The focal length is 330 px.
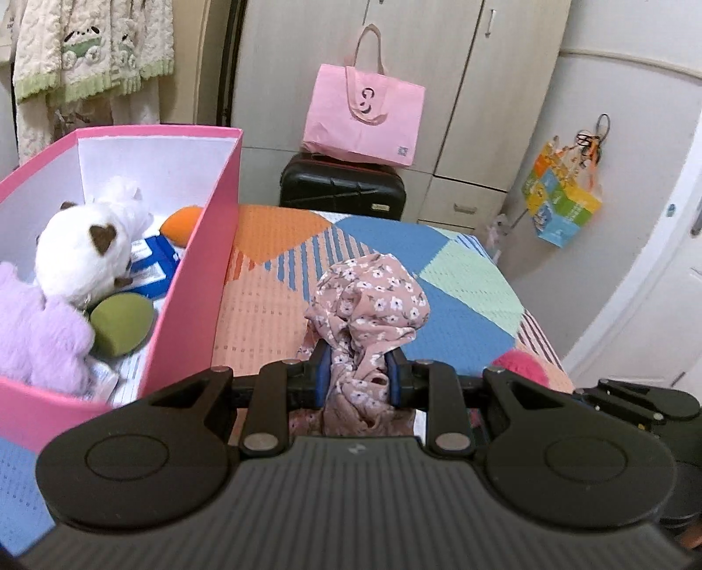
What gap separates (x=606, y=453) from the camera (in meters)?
0.044

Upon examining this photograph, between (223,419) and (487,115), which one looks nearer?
(223,419)

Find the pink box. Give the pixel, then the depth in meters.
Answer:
(193,290), 0.144 meters

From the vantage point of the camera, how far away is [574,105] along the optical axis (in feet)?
2.599

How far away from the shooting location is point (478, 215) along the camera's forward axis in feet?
3.983

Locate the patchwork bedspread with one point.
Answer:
(272,303)

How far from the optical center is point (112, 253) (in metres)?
0.165

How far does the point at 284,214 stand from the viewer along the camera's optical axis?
384 millimetres

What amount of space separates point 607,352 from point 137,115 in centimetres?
167.4

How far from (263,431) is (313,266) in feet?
0.837

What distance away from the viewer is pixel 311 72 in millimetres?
829

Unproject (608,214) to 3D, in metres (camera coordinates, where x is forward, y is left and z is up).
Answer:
(0.658, -0.667, 0.146)

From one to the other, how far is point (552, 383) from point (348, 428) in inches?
9.54

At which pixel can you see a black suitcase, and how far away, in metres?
(342,189), 0.849 metres

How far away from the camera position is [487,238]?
1181mm

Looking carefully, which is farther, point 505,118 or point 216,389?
point 505,118

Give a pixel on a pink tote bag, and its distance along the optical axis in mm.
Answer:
(367, 116), 826 mm

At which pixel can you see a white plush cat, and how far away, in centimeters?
(84,254), 14.8 centimeters

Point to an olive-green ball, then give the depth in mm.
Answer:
(121, 322), 178 mm

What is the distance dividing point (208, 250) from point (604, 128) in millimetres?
1014

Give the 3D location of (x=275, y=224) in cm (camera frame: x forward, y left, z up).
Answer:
(36.0, 8.9, 5.2)

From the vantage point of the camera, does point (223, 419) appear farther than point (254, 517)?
Yes

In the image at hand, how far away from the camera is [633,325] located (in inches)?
26.39
